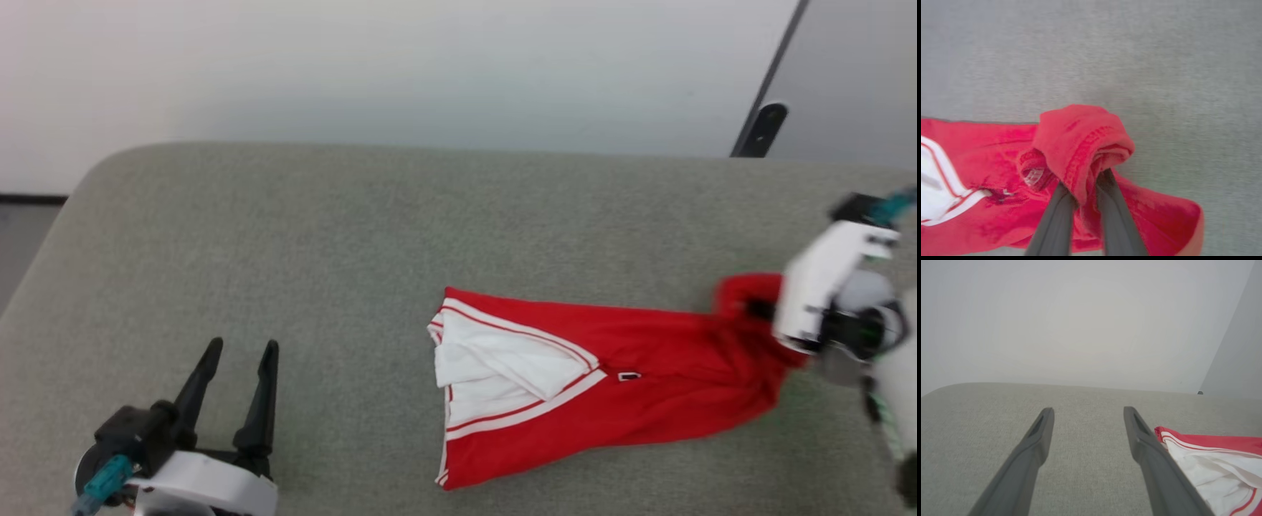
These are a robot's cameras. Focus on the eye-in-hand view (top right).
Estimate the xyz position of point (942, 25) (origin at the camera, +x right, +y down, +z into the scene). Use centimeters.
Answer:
(-23.2, -16.0, 26.8)

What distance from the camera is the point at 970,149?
200mm

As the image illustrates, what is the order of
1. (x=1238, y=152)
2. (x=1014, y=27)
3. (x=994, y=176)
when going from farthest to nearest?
(x=1014, y=27), (x=994, y=176), (x=1238, y=152)

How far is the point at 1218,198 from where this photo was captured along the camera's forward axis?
0.15 m

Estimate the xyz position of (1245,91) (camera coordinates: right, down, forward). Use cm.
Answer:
(13.2, -3.2, 15.2)

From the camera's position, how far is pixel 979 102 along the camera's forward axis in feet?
0.71

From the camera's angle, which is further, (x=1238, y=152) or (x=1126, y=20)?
(x=1126, y=20)

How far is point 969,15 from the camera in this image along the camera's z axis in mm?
254

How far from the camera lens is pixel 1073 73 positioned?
19.1 centimetres

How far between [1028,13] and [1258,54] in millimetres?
245

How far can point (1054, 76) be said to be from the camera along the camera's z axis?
196 mm

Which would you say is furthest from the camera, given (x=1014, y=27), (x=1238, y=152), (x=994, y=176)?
(x=1014, y=27)

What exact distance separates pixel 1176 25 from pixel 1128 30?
0.148 ft

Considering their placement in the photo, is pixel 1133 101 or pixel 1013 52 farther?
pixel 1013 52

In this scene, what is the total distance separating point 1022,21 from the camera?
0.728 feet

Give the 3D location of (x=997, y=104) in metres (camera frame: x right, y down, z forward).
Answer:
(-0.112, -0.028, 0.208)

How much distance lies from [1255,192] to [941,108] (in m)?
0.36

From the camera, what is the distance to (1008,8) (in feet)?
0.77

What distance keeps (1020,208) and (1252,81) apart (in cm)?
24.8

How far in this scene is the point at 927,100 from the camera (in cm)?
24.3

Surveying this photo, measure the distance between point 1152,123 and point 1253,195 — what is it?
10.1cm

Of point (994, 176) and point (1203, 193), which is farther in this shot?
point (994, 176)

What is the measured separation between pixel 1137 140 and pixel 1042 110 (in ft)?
0.35
